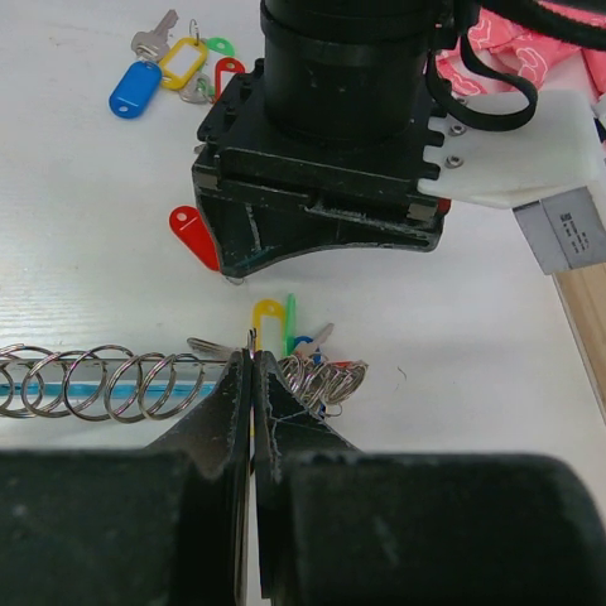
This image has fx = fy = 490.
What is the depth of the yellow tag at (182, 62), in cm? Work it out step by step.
Actual span ~ 2.2 cm
Opposite edges: (170, 52), (194, 73)
Span in the image = sqrt((194 - 170)**2 + (73 - 52)**2) = 32 px
Depth = focal length * actual span / span in the image = 490 * 2.2 / 32 = 33.7 cm
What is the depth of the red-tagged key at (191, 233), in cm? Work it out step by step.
Actual span ~ 4.3 cm
Opposite edges: (178, 207), (209, 268)
Span in the image = sqrt((209 - 178)**2 + (268 - 207)**2) = 68 px
Depth = focal length * actual span / span in the image = 490 * 4.3 / 68 = 31.0 cm
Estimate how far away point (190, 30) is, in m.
0.354
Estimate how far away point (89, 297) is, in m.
0.269
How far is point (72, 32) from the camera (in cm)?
32.0
